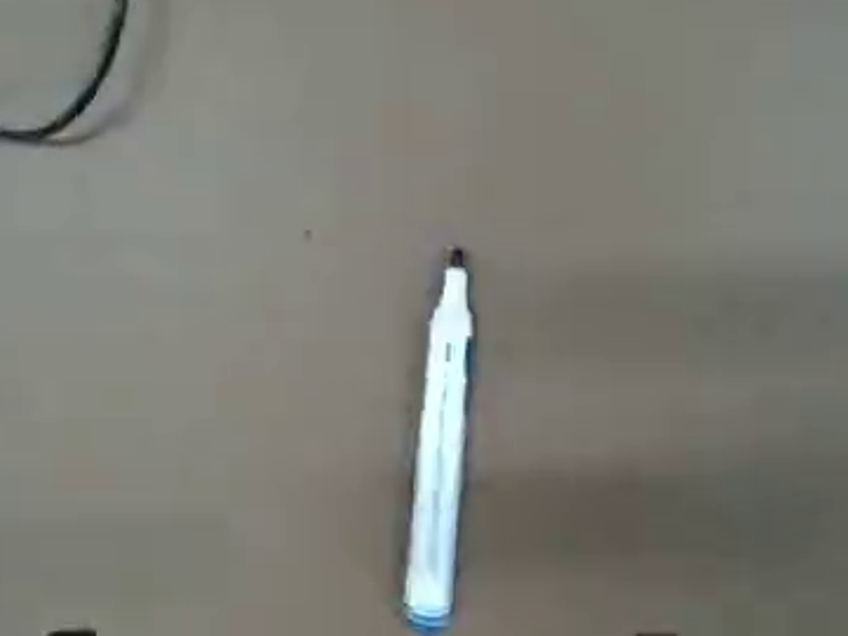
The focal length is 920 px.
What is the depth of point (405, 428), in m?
0.329
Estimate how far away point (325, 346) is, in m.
0.327
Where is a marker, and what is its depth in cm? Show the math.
Pixel: (435, 440)
Opposite edges: (425, 632), (457, 249)
Size in the image = sqrt((457 - 425)^2 + (632 - 249)^2) = 384 px
Actual size: about 14.0 cm
Distance = focal length * actual size / size in the image = 920 * 14.0 / 384 = 33.5 cm
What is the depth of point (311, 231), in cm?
32.3
